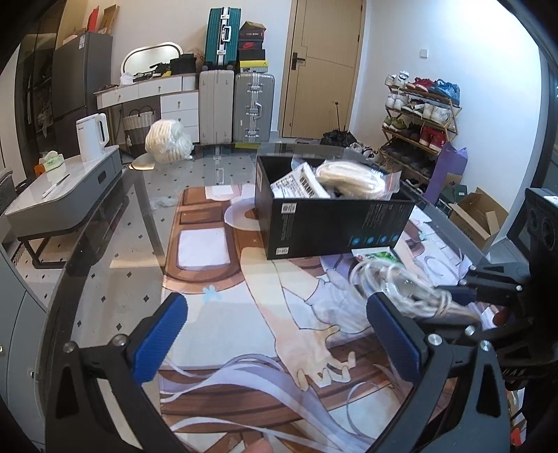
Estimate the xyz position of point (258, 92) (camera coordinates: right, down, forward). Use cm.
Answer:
(-17.0, -120.1, 155.4)

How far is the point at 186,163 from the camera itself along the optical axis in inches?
17.15

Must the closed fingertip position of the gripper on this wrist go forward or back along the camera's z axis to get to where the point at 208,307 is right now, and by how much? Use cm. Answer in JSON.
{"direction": "forward", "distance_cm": 3.9}

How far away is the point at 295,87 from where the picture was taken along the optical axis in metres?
2.010

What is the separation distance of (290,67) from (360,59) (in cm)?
91.5

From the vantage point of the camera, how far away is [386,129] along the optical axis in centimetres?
156.4

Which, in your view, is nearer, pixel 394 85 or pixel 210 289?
pixel 210 289

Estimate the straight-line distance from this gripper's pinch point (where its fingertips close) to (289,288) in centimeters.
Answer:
7.0

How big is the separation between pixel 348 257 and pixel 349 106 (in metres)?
2.723

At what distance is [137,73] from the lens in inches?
49.38

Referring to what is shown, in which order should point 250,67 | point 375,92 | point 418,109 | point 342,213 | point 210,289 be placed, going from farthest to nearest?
point 375,92
point 250,67
point 418,109
point 342,213
point 210,289

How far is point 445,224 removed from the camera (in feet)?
1.113

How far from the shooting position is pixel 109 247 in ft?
0.692

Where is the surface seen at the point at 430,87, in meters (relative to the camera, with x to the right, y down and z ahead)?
(1.122, -1.066, 0.997)

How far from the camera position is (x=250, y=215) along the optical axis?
0.931 feet

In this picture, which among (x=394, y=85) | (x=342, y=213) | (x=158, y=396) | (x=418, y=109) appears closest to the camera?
(x=158, y=396)

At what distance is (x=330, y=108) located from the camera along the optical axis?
7.394ft

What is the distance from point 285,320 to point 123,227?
0.251m

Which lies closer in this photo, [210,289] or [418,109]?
[210,289]

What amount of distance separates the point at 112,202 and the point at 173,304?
0.326 m

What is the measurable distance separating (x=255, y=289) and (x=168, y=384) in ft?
0.377

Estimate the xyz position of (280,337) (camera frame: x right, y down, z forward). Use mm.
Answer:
(2, 84, 156)

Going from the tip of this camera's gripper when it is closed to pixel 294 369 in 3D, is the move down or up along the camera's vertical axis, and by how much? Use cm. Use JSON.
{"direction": "down", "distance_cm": 6.7}

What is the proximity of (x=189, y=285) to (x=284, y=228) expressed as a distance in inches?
4.14

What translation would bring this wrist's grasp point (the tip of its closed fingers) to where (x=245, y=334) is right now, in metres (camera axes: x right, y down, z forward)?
(-0.025, 0.047, 0.024)

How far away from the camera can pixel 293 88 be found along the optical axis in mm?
2016

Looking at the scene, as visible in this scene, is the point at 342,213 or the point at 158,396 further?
the point at 342,213
